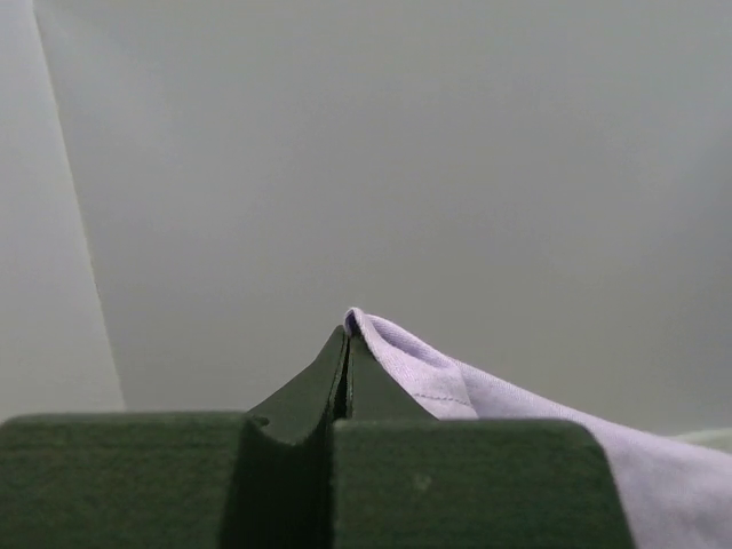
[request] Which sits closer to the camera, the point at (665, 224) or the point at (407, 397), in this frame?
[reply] the point at (407, 397)
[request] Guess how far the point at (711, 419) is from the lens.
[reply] 92.5cm
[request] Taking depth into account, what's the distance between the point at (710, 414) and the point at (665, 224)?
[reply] 44.1cm
